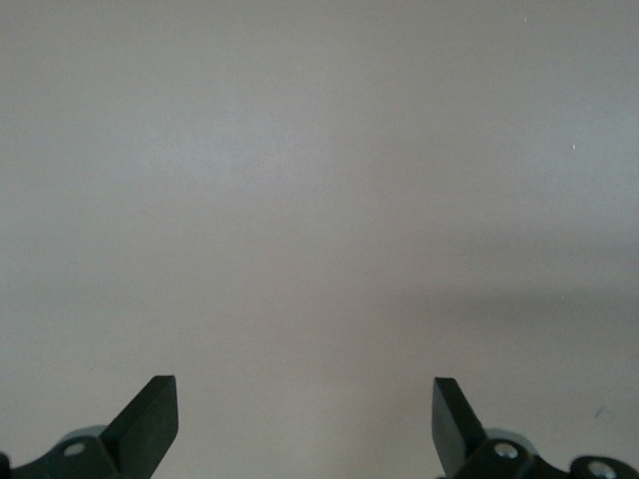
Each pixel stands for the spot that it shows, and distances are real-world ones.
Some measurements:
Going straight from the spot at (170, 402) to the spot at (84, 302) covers sixty-one centimetres.
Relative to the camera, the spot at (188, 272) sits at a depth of sixty-five centimetres.
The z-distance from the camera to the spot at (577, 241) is fifty-eight centimetres.
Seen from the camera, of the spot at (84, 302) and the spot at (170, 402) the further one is the spot at (84, 302).
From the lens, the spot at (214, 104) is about sixty-two centimetres away.
